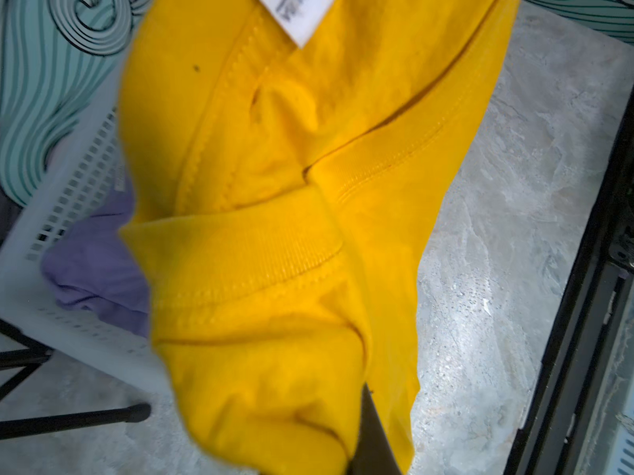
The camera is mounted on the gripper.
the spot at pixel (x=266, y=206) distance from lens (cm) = 6.8
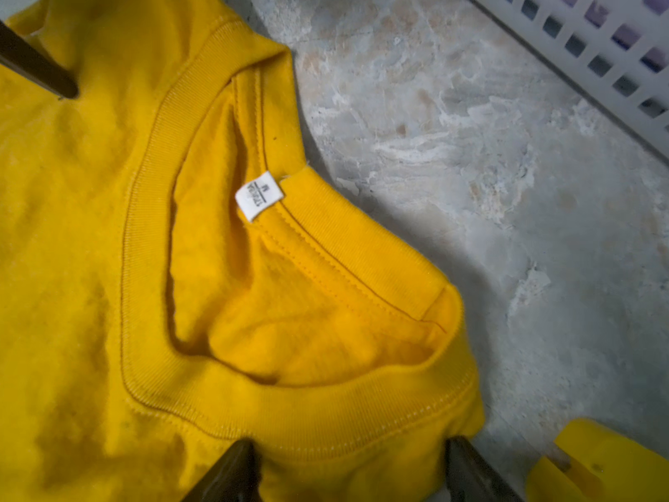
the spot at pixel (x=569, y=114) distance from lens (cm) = 10.9
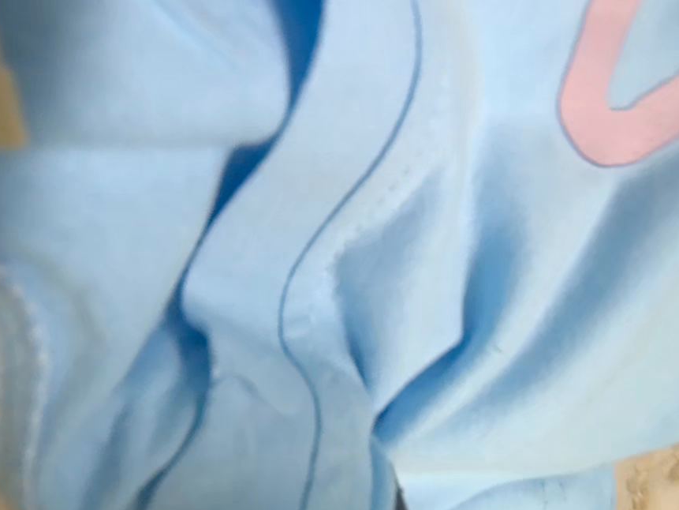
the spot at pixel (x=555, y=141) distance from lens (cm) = 10.8
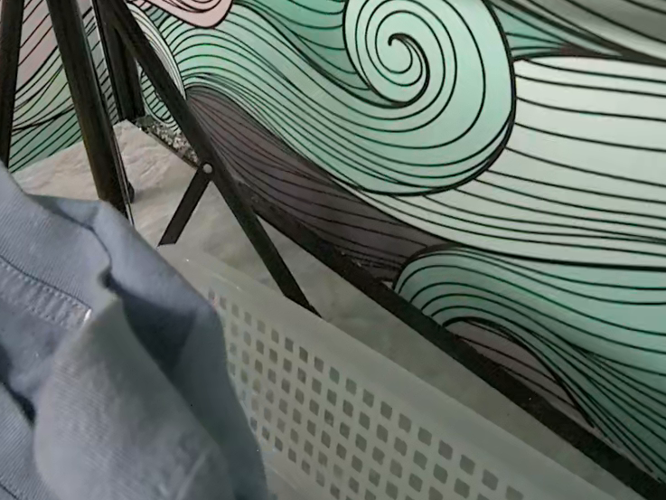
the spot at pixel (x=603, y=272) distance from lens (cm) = 43.5
